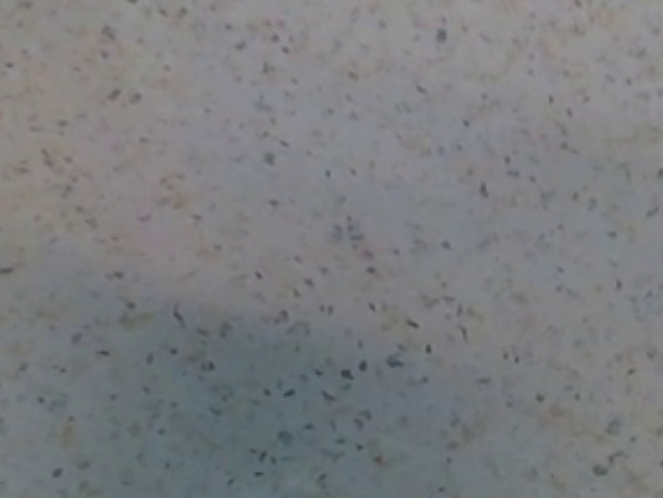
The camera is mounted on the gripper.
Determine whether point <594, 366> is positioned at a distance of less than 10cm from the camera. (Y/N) N
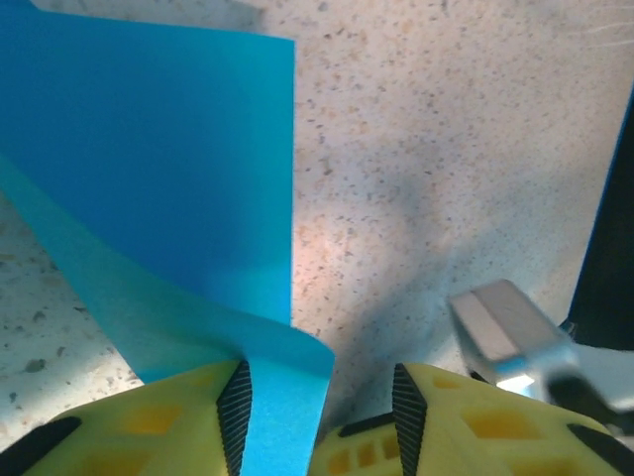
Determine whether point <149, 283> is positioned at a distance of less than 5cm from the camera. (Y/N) N
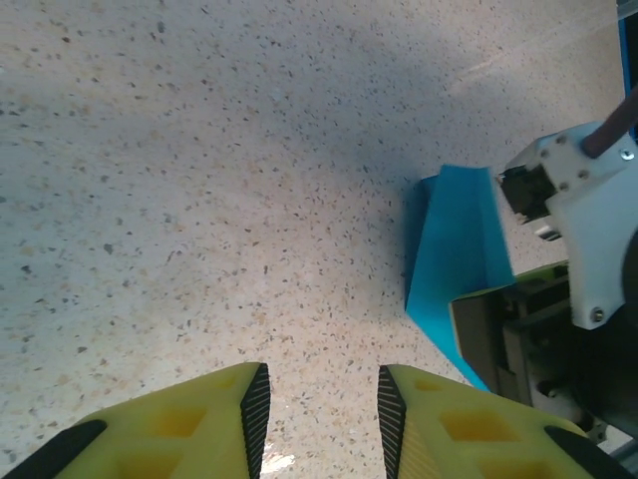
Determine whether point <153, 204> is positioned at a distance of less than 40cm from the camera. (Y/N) Y
